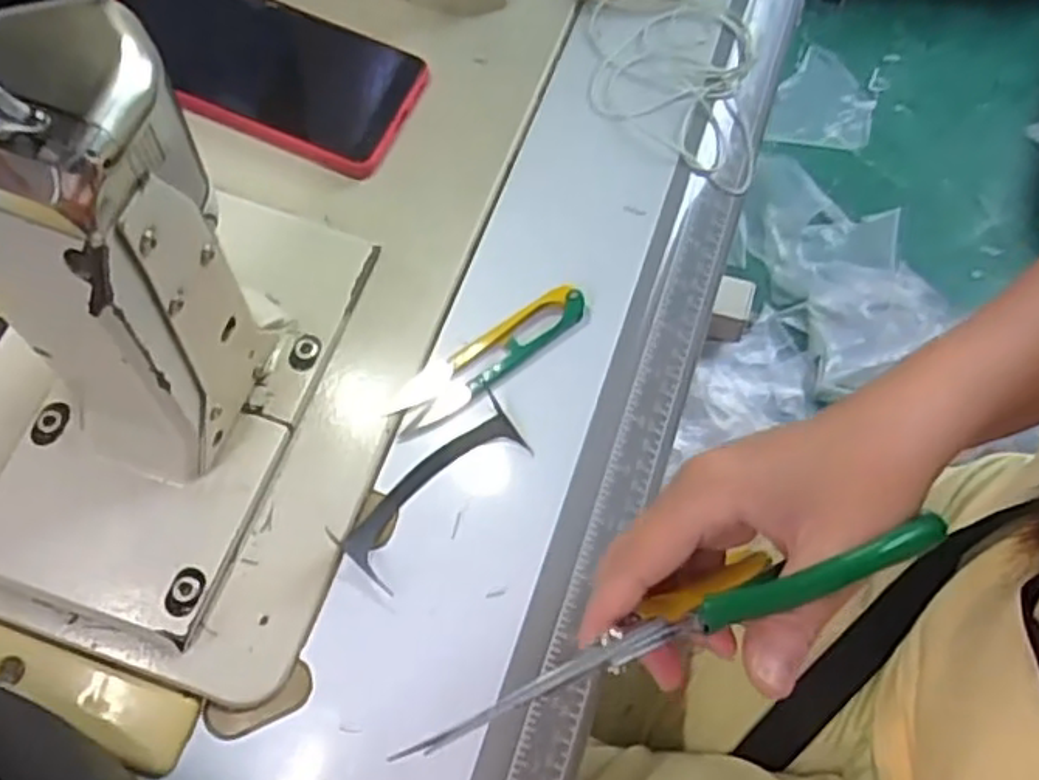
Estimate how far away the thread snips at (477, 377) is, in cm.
39.4
